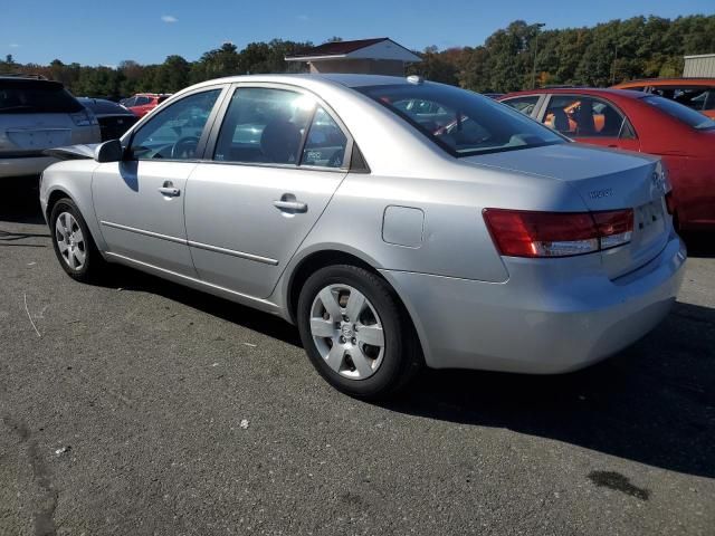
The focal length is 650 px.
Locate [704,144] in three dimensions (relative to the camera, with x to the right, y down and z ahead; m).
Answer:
(2.99, -1.07, 5.62)

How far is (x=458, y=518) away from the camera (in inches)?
95.5

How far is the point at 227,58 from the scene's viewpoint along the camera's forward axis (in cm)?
5356

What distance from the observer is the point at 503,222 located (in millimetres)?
2650

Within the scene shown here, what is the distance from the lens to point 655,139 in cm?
583

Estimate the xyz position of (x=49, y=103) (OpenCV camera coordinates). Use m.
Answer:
(-3.95, -2.11, 8.35)

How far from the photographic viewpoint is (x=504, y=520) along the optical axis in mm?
2408

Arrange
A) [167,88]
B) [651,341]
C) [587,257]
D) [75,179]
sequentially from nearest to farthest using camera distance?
1. [587,257]
2. [651,341]
3. [75,179]
4. [167,88]

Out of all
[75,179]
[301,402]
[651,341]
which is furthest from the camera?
[75,179]

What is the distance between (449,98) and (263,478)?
2358mm

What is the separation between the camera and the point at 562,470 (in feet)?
8.91

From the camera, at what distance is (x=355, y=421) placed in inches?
123

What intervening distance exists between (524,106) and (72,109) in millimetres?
5779

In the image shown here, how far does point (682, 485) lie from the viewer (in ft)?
8.54

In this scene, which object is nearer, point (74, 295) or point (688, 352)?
point (688, 352)

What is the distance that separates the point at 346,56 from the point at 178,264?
131 ft

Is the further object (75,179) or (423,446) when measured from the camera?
(75,179)

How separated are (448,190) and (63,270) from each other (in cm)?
417

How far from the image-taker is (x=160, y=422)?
313 centimetres

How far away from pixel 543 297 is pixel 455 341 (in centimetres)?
46

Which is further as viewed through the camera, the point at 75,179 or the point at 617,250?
the point at 75,179

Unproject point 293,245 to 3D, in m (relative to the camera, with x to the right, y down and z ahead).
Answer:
(-0.33, -0.12, 3.35)

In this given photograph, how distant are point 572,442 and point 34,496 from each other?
2278 millimetres
